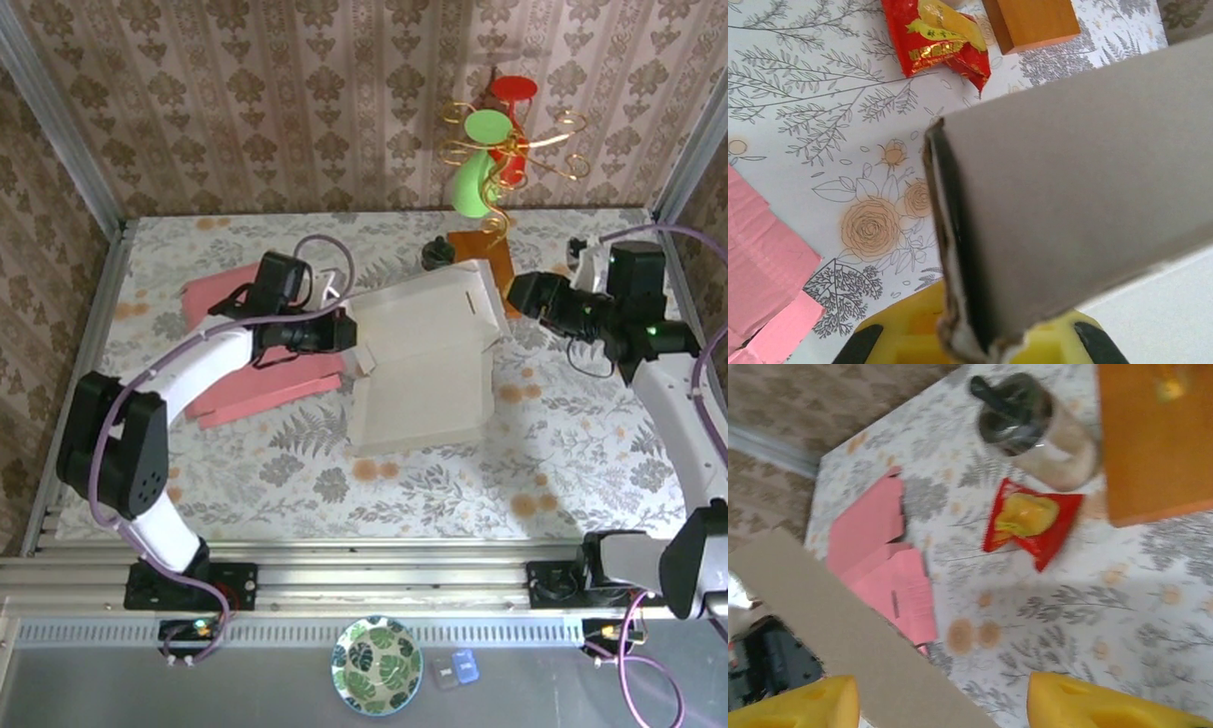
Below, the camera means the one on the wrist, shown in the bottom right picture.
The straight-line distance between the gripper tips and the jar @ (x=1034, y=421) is 23.6 cm.
